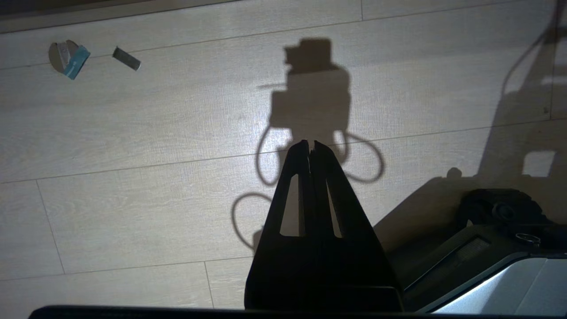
(1) Give me the depth of the pale floor @ (133, 177).
Solution: 0.524 m
(2) Camera distance of the point at (106, 52)?
Solution: 0.482 m
(3) What's the distance from my viewpoint to the point at (276, 130)?
Solution: 0.501 m
(4) camera distance: the point at (452, 83) less than the point at (21, 218)?
Solution: Yes
(5) Under 0.23 m from the camera, the point at (71, 61)?
Solution: No
